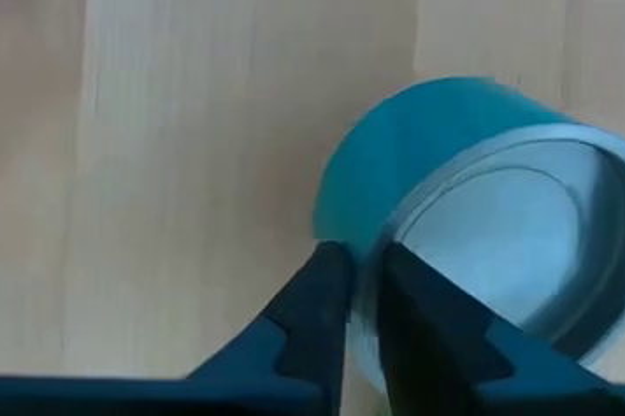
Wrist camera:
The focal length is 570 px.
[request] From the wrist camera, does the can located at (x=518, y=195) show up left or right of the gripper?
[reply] Right
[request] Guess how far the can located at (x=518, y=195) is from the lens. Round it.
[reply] About 12 cm
